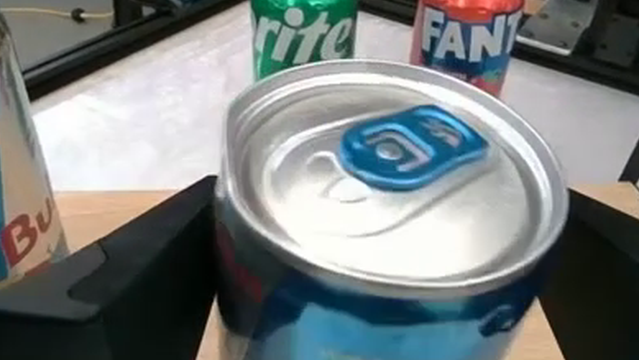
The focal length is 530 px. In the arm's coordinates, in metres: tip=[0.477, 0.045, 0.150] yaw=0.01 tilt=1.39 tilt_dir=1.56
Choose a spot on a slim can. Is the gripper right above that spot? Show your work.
Slim can: at (391, 198)
Spot straight below the gripper: (367, 196)
Gap right in the picture ≈ -0.001 m
Gap up in the picture ≈ -0.025 m
Picture right, in the arm's axes = (cos(yaw), sin(yaw)) = (cos(0.01), sin(0.01)) = (1.000, 0.010)
Picture up, in the arm's axes = (-sin(yaw), cos(yaw)) = (-0.010, 1.000)
Move = gap right · picture right + gap up · picture up = -0.001 · (1.000, 0.010) + (-0.025) · (-0.010, 1.000) = (-0.001, -0.025) m
New position = tip + move = (0.477, 0.045) + (-0.001, -0.025) = (0.476, 0.020) m
Distance to move = √((-0.001)² + (-0.025)²) = 0.025 m
Lined up (within 0.02 m)? 0.025 ≥ 0.02, so no
